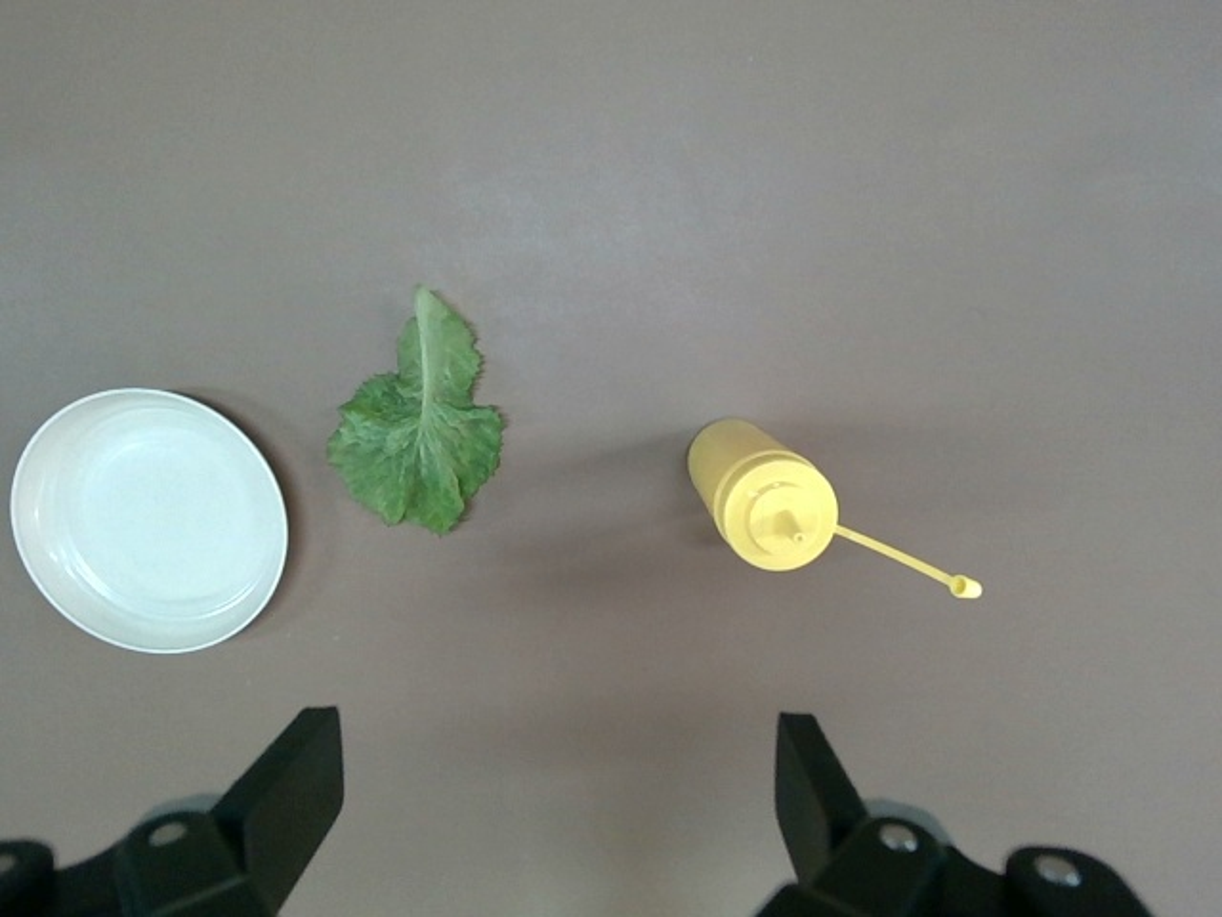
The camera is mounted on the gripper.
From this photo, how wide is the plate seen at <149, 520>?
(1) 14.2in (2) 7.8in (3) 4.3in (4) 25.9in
(2)
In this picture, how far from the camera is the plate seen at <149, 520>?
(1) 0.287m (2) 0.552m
(2)
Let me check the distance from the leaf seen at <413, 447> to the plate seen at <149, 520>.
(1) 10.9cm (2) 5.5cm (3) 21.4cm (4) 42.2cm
(3)
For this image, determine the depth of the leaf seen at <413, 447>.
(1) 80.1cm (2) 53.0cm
(2)
